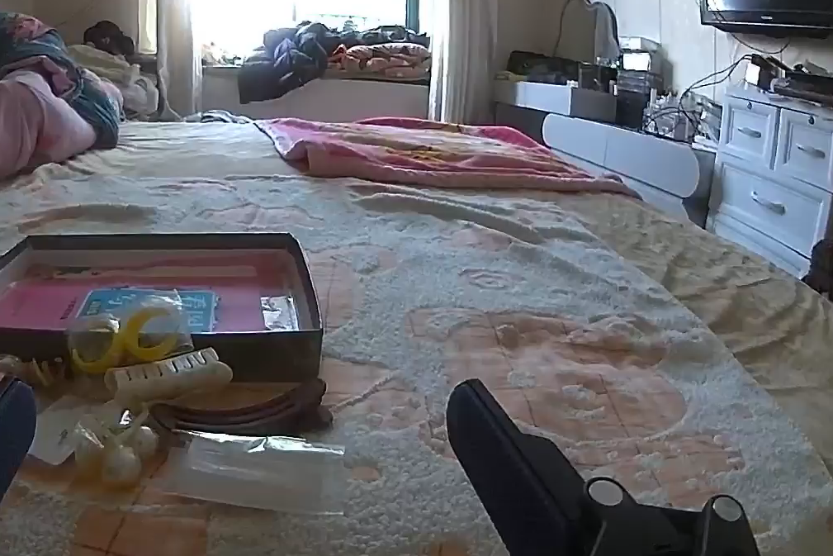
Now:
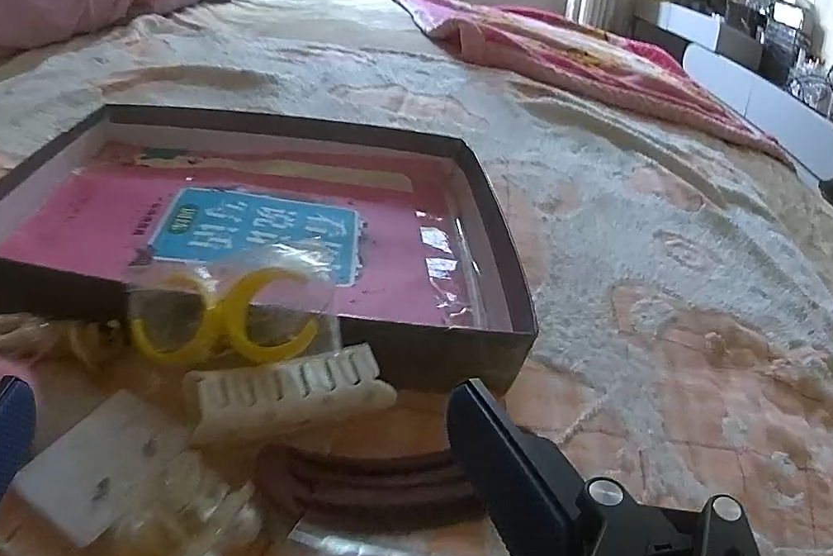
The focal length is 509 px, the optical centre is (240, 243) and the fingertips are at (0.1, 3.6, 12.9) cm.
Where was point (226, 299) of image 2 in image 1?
[125, 328]
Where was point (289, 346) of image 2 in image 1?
[161, 346]
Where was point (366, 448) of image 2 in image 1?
[221, 404]
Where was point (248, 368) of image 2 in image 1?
[142, 364]
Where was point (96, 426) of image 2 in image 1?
[54, 410]
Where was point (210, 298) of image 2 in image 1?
[116, 330]
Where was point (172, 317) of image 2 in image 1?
[94, 343]
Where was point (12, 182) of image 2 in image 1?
out of view
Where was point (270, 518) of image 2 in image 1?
[164, 435]
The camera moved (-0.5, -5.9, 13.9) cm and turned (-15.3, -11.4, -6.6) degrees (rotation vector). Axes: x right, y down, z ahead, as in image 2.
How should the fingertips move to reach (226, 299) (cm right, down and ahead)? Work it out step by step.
In image 1: (125, 328)
Lens distortion: small
With the camera's turn undone = (125, 328) rotated by (15.3, 11.4, 6.6) degrees = (228, 183)
Parallax in y = 183 − 299 = -116 px
Pixels from centre = 183 − 243 = -60 px
Depth = (focal length × move down − pixels from centre × move ahead) / parallax = (509 × (-5.9) − (-60) × 13.9) / (-116) = (-3003.1 − (-834)) / (-116) = -2169.1 / (-116) = 18.7 cm
Right of the camera = (x − centre x) × depth / focal length = (226 − 240) × 18.7 / 509 = -0.5 cm
Down from the camera = (y − centre y) × depth / focal length = (299 − 243) × 18.7 / 509 = 2.1 cm
Offset = (right, down, depth) − fingertips = (-0.5, 2.1, 18.7) − (0.1, 3.6, 12.9) = (-0.6, -1.5, 5.8) cm
Would the fingertips close on that exact spot? no
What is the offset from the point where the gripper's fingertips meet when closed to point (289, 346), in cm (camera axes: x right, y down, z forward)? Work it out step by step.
In image 1: (161, 346)
Lens distortion: small
With the camera's turn undone = (161, 346) rotated by (15.3, 11.4, 6.6) degrees = (261, 204)
Parallax in y = 204 − 346 = -142 px
Pixels from centre = 204 − 243 = -39 px
Depth = (focal length × move down − pixels from centre × move ahead) / parallax = (509 × (-5.9) − (-39) × 13.9) / (-142) = (-3003.1 − (-542.1)) / (-142) = -2461 / (-142) = 17.3 cm
Right of the camera = (x − centre x) × depth / focal length = (289 − 240) × 17.3 / 509 = 1.7 cm
Down from the camera = (y − centre y) × depth / focal length = (346 − 243) × 17.3 / 509 = 3.5 cm
Offset = (right, down, depth) − fingertips = (1.7, 3.5, 17.3) − (0.1, 3.6, 12.9) = (1.6, -0.1, 4.4) cm
Would the fingertips close on that exact spot? no
